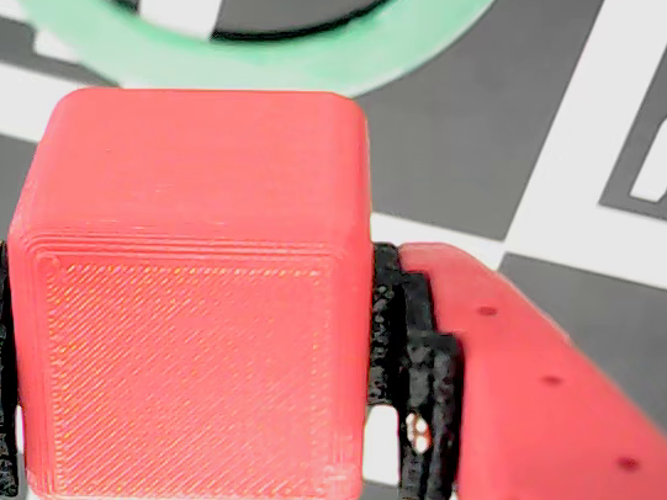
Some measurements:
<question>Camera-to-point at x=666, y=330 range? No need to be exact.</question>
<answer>Approximately 0.19 metres.</answer>
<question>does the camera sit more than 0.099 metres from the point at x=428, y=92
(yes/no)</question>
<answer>Yes.</answer>
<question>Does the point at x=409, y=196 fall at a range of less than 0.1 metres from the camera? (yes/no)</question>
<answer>No.</answer>
